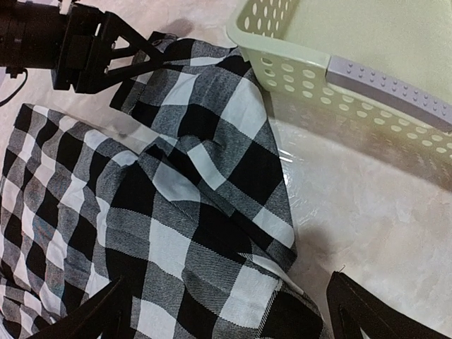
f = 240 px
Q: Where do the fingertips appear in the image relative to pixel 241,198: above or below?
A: Below
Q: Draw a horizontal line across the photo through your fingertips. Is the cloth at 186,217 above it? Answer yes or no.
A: Yes
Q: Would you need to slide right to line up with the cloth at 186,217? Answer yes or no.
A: No
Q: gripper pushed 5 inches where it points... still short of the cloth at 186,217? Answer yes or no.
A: No
